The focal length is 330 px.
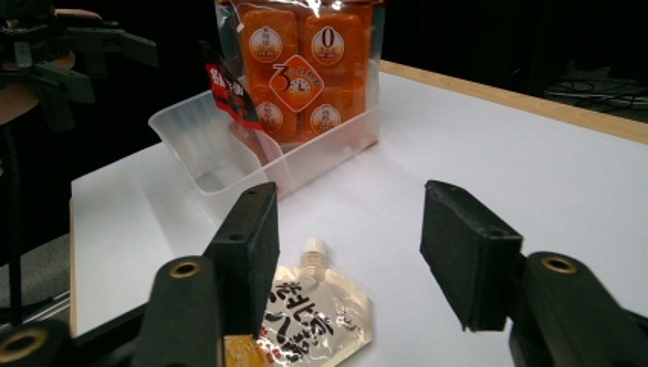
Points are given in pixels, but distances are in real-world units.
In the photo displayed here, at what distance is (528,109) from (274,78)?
32.5 centimetres

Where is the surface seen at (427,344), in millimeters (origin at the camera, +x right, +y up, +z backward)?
(66, -103, -211)

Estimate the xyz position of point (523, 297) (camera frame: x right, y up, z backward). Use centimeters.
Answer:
(4.1, -2.3, -6.7)

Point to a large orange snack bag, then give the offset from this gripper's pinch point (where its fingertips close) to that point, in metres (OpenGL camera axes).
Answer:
[306,68], offset (-0.027, 0.132, -0.249)

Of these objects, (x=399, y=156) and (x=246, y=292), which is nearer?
(x=246, y=292)

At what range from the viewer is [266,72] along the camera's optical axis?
1.209ft

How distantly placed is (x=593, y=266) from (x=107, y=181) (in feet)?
1.754

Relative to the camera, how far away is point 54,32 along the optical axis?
12.28 inches

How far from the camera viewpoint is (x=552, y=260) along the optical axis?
6.8 cm

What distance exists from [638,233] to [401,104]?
296mm

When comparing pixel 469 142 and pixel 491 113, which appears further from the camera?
pixel 491 113

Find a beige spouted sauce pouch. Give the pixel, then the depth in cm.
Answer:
(314, 317), 22.5 cm

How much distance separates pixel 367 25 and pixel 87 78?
0.258m

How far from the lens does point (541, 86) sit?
63.27 inches

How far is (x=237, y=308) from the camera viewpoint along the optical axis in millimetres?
74

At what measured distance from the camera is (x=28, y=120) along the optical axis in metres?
0.913

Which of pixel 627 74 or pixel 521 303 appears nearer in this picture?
pixel 521 303

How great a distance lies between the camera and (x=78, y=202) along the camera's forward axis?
1.393 ft

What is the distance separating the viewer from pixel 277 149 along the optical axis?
0.320 metres

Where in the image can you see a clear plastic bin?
[205, 161]
